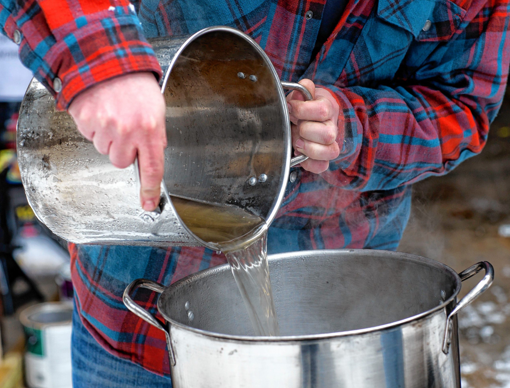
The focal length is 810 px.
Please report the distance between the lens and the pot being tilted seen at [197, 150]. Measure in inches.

39.2 inches

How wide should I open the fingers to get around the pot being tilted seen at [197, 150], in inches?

9.8 inches

